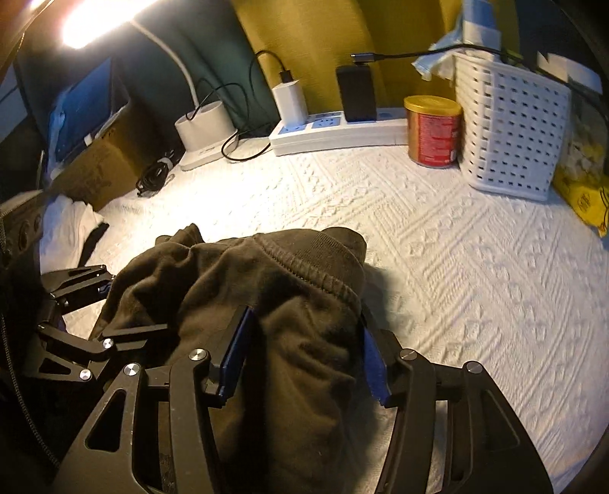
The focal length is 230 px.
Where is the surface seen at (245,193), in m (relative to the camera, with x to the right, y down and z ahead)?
(-0.058, -0.057, 0.236)

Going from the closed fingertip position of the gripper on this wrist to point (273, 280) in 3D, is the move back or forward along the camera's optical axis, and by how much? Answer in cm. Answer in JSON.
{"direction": "back", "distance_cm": 1.8}

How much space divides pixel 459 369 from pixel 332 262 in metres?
0.07

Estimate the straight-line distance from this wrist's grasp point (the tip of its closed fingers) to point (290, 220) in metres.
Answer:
0.09

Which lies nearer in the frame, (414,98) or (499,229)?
(499,229)

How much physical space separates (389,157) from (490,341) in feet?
0.64

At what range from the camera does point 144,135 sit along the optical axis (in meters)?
0.36

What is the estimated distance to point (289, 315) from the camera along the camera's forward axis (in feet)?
0.34

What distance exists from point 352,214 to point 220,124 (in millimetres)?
286

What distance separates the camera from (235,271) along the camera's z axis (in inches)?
4.82

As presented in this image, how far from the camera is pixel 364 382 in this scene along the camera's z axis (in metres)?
0.10

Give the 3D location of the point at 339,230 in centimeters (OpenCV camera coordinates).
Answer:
(2.1, -1.0, 12.8)

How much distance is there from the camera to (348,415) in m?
0.09

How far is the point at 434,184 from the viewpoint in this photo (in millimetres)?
177

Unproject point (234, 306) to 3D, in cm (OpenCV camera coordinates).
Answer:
(-3.6, 3.2, 12.0)

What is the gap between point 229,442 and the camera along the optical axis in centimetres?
7.5

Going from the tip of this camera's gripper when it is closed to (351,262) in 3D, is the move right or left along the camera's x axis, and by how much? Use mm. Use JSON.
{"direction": "right", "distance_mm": 23}

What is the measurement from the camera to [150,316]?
4.95 inches

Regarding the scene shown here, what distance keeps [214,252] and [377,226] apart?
0.370ft

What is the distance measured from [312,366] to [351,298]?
3.4 centimetres

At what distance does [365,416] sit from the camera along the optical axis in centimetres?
8.8

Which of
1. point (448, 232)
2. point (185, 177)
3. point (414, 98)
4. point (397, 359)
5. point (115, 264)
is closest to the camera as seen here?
point (397, 359)

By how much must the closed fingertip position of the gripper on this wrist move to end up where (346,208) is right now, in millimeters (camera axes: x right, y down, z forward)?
(36, -69, 55)

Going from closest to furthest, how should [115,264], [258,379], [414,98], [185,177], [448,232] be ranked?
[258,379]
[448,232]
[414,98]
[115,264]
[185,177]

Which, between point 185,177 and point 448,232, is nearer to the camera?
point 448,232

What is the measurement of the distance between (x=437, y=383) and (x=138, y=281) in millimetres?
173

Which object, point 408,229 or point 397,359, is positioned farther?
point 408,229
